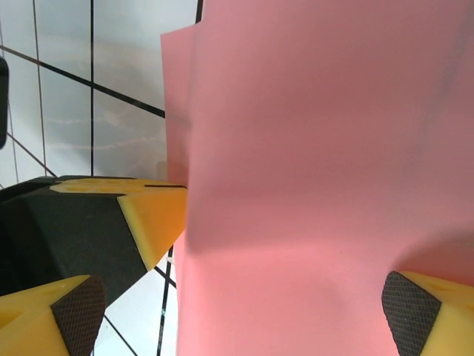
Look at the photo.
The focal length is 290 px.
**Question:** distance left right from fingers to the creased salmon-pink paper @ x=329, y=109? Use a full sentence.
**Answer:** The horizontal offset in the image from the tool tip to the creased salmon-pink paper @ x=329, y=109 is 3.0 cm to the right.

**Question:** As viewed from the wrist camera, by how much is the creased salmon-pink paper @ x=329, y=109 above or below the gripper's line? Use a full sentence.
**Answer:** Seen from the wrist camera, the creased salmon-pink paper @ x=329, y=109 sits off the gripper axis vertically, at 5.0 cm up.

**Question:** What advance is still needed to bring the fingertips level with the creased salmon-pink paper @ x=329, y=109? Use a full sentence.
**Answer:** Moving straight along its axis, the tool tip reaches the level of the creased salmon-pink paper @ x=329, y=109 after 3.3 cm.

